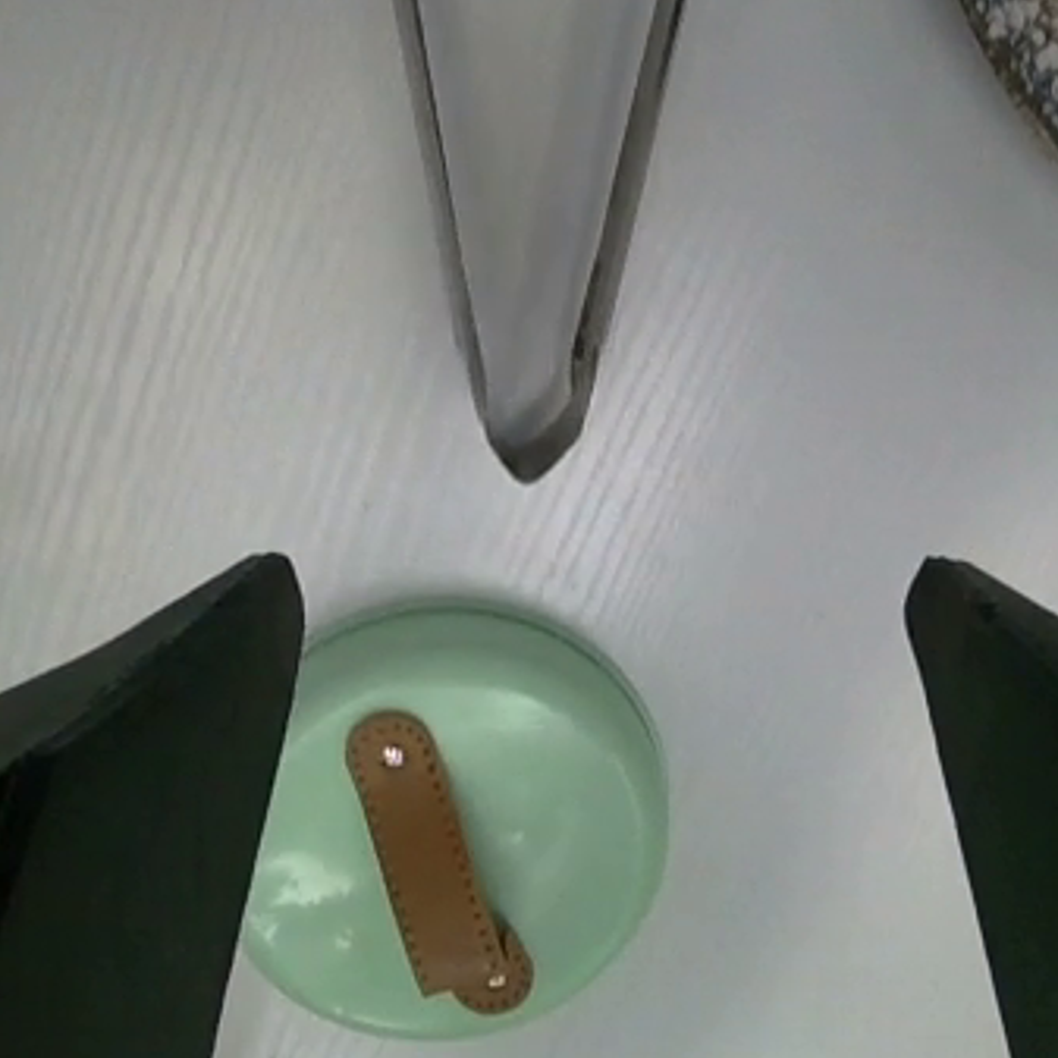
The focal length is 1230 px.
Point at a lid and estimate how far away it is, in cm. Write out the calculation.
Position in the image: (453, 808)
Edges: (421, 1033), (516, 613)
Span in the image = √((516 − 421)² + (1033 − 613)²) = 431 px
Physical span ≈ 10.1 cm
Depth = focal length × physical span ÷ span in the image = 1230 × 10.1 ÷ 431 = 28.8 cm
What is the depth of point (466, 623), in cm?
28.1
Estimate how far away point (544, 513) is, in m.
0.285
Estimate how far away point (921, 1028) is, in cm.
33.8
